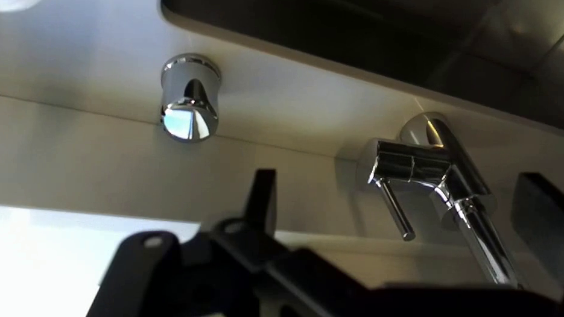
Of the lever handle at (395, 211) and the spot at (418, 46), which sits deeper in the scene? the spot at (418, 46)
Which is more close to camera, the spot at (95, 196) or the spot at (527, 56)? the spot at (95, 196)
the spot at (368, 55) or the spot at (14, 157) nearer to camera the spot at (14, 157)
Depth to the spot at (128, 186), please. 13.2 in
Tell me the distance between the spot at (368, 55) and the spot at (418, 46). 4.7 in
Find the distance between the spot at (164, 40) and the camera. 13.1 in
